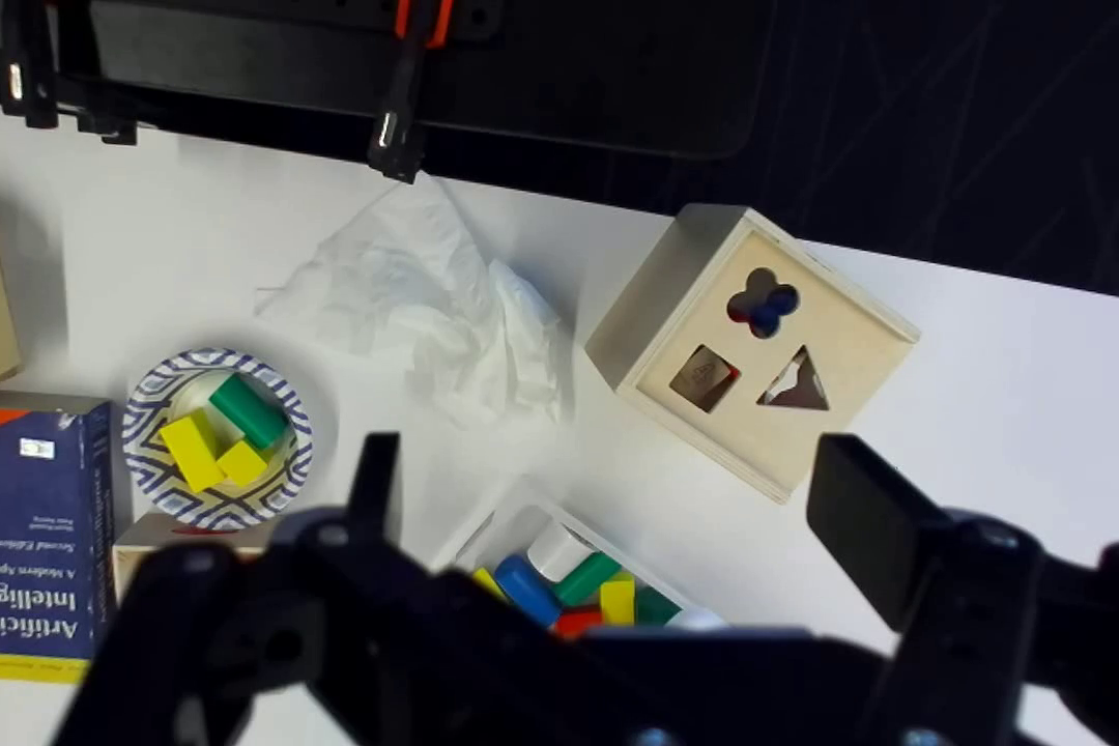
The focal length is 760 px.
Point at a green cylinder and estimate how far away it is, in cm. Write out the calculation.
Pixel: (249, 409)
Edge pixels: (222, 382), (281, 441)
Size in pixels = sqrt((281 - 222)**2 + (441 - 382)**2) = 83 px
Real size ~ 6.5 cm
Distance = focal length * real size / size in pixels = 760 * 6.5 / 83 = 59.5 cm
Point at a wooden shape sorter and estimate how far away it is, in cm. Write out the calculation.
Pixel: (747, 356)
Edge pixels: (680, 437), (813, 257)
Size in pixels = sqrt((813 - 680)**2 + (437 - 257)**2) = 224 px
Real size ~ 13.7 cm
Distance = focal length * real size / size in pixels = 760 * 13.7 / 224 = 46.5 cm
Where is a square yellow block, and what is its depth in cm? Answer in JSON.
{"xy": [244, 462], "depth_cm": 61.0}
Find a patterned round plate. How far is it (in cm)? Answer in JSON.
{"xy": [145, 435], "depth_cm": 61.1}
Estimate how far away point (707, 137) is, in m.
0.465
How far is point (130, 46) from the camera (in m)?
0.472
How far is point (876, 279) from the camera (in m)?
0.605
